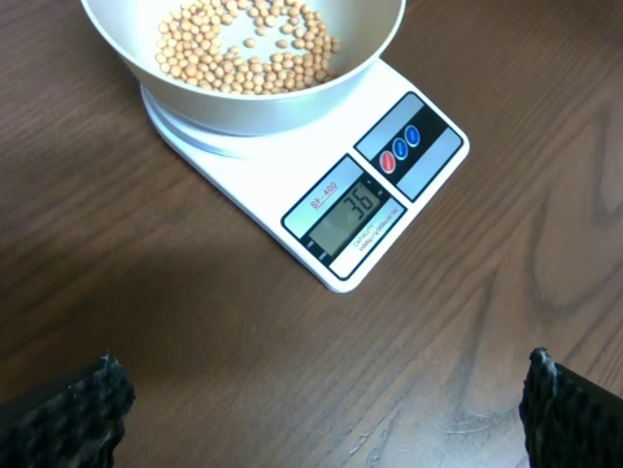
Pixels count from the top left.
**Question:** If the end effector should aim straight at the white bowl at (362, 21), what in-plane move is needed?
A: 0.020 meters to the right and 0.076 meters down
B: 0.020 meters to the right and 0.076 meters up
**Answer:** B

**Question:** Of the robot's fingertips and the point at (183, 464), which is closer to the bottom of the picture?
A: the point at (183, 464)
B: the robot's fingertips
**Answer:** A

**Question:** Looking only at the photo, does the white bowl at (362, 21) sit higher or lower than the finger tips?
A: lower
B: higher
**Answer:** B

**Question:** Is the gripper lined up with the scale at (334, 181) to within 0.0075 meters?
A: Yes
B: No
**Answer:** B

